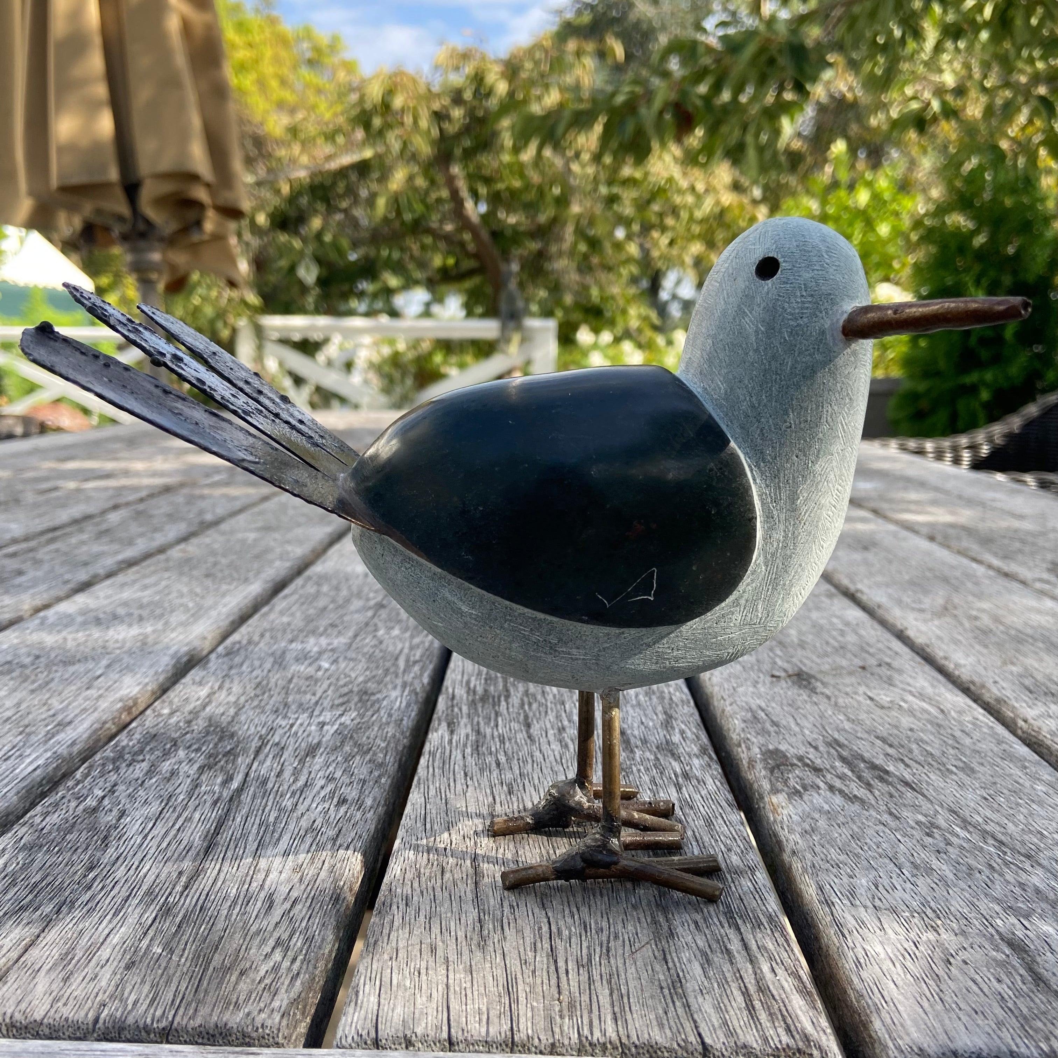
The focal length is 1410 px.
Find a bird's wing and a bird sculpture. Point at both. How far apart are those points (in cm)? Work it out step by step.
Bird's wing: pixel (572, 494), depth ≈ 32.2 cm
Bird sculpture: pixel (584, 499), depth ≈ 32.1 cm
Offset across the image ≈ 0.3 cm
Depth offset = 32.2 - 32.1 = 0.1 cm
Straight-line distance = √(offset across the image² + depth offset²) = √(0.3² + 0.1²) = 0.3 cm
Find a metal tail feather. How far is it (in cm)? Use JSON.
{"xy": [198, 419], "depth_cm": 31.5}
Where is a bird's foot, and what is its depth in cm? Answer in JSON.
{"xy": [622, 867], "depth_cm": 34.6}
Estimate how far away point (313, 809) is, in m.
0.389
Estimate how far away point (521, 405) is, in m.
0.332
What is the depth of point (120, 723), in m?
0.453
